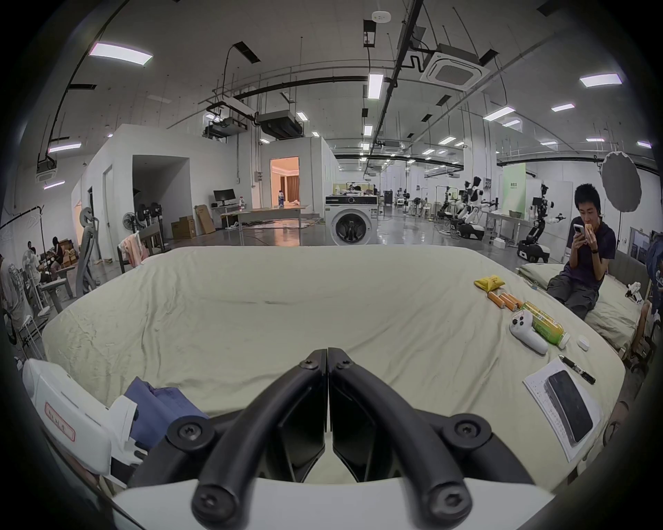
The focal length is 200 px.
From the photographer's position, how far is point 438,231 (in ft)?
15.94

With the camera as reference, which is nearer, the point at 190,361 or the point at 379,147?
the point at 190,361

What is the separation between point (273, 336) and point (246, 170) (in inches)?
280.28

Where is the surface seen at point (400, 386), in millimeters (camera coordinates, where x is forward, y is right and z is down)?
(265, 111, 194)

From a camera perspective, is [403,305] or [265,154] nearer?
[403,305]

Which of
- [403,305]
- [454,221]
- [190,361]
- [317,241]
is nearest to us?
[190,361]

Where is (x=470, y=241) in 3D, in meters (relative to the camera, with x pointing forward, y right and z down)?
(3.896, 3.291, -0.583)

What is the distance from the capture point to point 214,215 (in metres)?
5.42

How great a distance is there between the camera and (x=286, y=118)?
4617 mm

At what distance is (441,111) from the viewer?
6.02m

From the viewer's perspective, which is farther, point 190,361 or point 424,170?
point 424,170

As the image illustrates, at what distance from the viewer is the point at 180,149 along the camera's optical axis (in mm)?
3633

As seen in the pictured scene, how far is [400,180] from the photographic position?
23.691ft

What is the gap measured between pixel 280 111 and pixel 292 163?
7.520 feet

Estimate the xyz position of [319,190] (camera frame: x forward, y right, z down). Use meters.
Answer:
(6.668, -0.428, -2.672)

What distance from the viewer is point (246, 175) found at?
19.597 ft

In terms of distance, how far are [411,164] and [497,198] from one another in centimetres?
366.6

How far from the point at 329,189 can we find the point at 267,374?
7754 millimetres

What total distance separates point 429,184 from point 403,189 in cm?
117.2

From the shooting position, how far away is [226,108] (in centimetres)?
421.7

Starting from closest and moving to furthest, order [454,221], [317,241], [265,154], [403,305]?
[403,305] < [317,241] < [454,221] < [265,154]

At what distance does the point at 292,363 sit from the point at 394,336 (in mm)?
212

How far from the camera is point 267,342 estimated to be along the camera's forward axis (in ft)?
1.21
